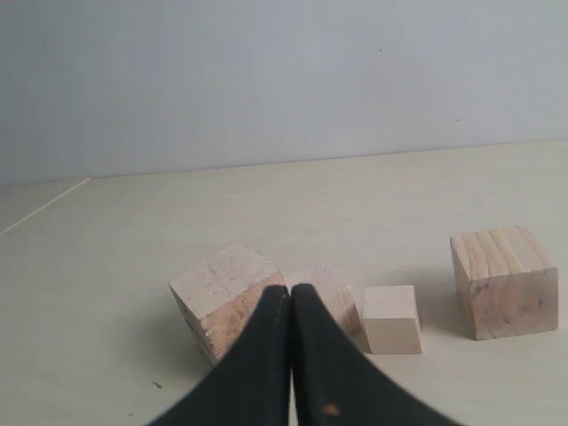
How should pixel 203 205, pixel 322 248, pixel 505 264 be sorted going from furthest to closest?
pixel 203 205
pixel 322 248
pixel 505 264

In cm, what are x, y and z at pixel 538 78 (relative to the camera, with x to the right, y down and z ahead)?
(32.3, -14.9, 55.8)

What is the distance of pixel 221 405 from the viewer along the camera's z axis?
0.217 ft

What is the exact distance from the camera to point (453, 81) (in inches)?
23.59

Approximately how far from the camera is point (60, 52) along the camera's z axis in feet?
2.795

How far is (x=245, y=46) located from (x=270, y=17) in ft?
0.215

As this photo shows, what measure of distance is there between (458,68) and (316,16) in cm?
20.8

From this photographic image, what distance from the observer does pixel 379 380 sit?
7.3 cm

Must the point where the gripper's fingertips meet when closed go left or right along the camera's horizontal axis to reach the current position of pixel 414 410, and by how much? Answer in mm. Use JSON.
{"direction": "right", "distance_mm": 17}

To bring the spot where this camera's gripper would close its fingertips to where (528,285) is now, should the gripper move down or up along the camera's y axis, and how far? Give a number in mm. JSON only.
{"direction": "down", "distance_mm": 31}

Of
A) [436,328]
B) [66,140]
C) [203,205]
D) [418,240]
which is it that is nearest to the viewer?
[436,328]

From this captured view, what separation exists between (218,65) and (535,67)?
1.519 ft

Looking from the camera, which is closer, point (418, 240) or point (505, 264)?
point (505, 264)

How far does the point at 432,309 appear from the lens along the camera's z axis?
1.285 feet

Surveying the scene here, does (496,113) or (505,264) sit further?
(496,113)

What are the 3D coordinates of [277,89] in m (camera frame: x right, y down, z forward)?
(-0.009, -0.174, 0.713)

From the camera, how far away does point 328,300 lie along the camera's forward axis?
36.4 centimetres

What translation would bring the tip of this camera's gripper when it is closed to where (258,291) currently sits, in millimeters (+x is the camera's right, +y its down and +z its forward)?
(-21, 44, 238)

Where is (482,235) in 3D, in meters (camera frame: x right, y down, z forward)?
(0.165, 0.033, 0.365)

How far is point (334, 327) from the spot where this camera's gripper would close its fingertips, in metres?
0.030

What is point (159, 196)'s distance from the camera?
829 mm

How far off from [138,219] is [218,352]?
468 mm

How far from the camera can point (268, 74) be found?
0.705 m

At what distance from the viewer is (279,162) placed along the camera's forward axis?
31.36 inches

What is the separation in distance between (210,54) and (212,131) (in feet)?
0.481

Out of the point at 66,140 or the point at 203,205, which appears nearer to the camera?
the point at 203,205
